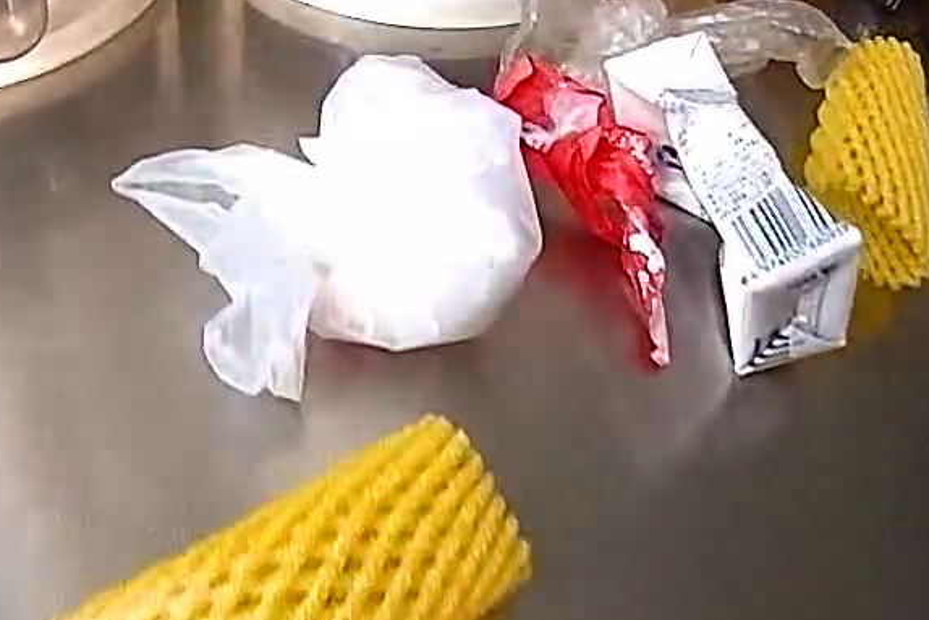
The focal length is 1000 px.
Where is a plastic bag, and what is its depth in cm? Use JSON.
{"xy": [395, 235], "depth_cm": 21.0}
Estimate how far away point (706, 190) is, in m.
0.22
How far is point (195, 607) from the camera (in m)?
0.17
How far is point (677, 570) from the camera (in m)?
0.22
